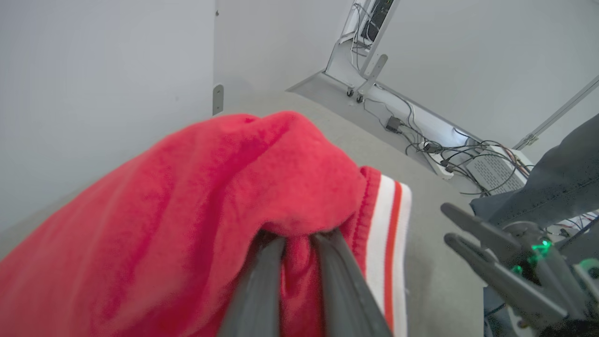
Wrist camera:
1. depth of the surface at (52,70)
0.263 m
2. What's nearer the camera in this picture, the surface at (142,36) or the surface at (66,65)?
the surface at (66,65)
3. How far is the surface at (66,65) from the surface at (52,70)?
0.016 m
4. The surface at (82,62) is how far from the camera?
0.285 m
